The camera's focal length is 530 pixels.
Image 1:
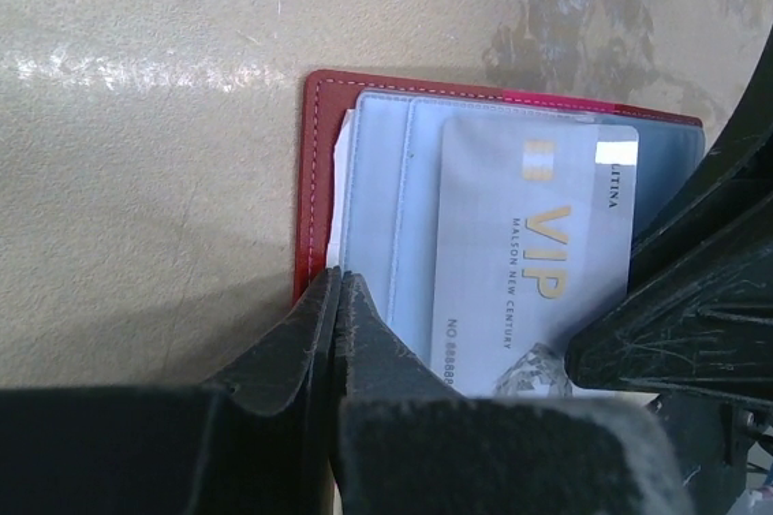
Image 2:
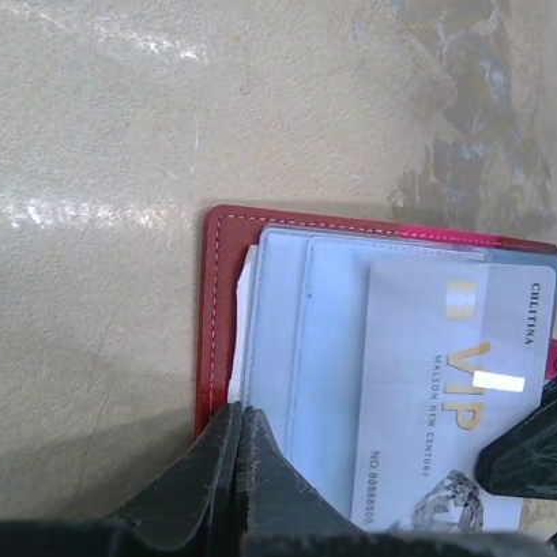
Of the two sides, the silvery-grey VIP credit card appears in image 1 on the right.
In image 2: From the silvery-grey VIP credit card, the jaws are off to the left as seen in the photo.
